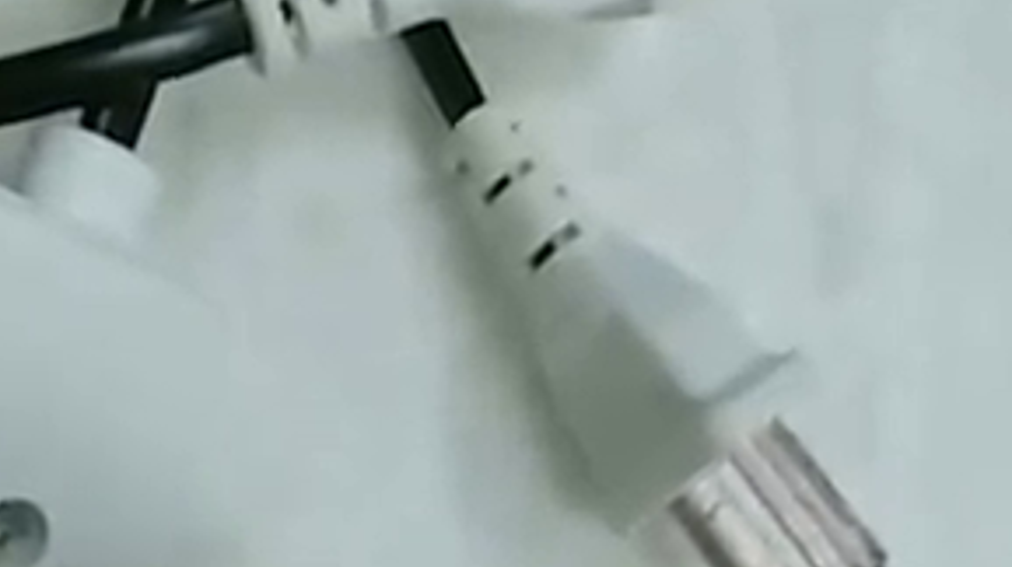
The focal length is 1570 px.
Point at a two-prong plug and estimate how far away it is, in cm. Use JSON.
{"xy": [660, 383], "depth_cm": 12.7}
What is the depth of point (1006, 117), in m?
0.15
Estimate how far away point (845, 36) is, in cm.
14.8
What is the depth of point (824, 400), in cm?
14.9
